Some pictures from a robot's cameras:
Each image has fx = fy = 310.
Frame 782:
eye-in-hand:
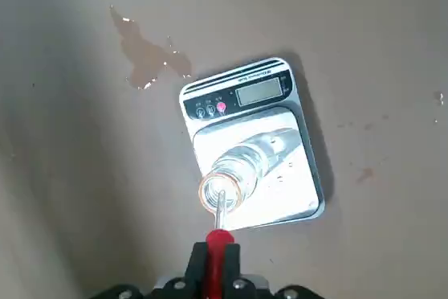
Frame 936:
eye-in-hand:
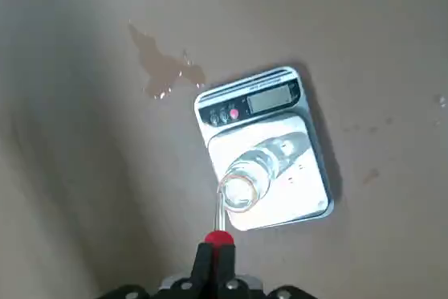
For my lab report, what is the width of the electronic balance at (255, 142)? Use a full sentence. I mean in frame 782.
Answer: The electronic balance at (255, 142) is approximately 5.6 inches in width.
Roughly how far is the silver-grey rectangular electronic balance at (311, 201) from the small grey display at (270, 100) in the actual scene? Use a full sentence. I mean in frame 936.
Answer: The vector from the silver-grey rectangular electronic balance at (311, 201) to the small grey display at (270, 100) has a length of 5.6 inches.
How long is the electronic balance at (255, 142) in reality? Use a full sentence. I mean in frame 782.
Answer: At its longest, the electronic balance at (255, 142) measures roughly 7.9 inches.
